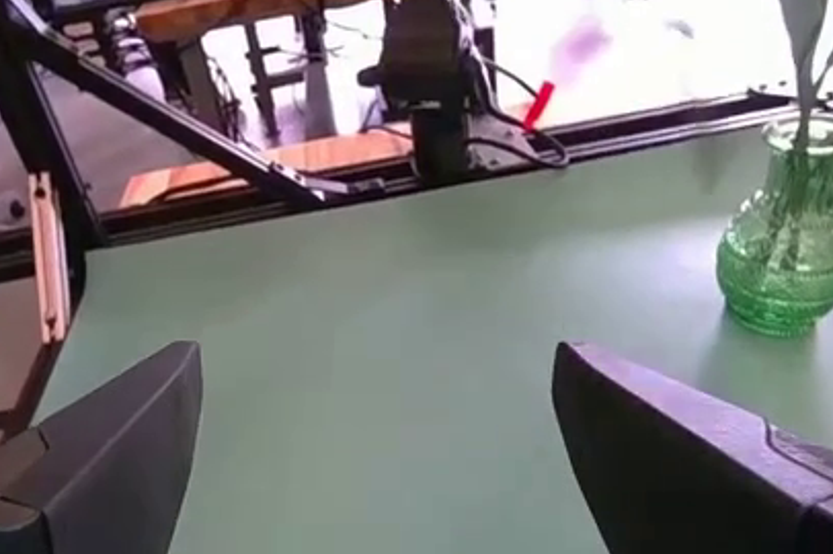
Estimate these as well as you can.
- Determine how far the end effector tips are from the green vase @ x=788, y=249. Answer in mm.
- About 389 millimetres from the green vase @ x=788, y=249.
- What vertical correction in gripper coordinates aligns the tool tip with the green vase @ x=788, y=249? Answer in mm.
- You'd move 76 millimetres down.
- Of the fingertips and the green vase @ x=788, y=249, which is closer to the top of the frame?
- The green vase @ x=788, y=249 is nearer the top of the frame than the fingertips.
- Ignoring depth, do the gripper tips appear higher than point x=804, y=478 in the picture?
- Yes.
